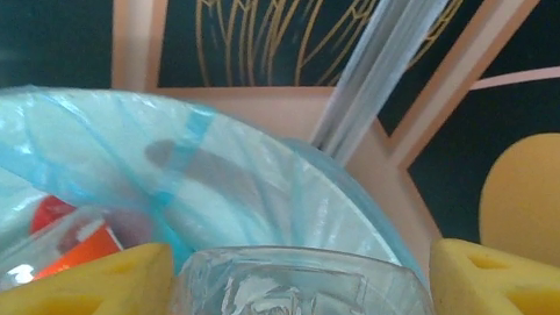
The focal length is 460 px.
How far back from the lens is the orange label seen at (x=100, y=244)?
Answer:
0.194 m.
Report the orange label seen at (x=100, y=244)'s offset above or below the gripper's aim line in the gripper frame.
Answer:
Down 0.071 m.
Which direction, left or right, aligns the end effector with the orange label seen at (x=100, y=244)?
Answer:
Left.
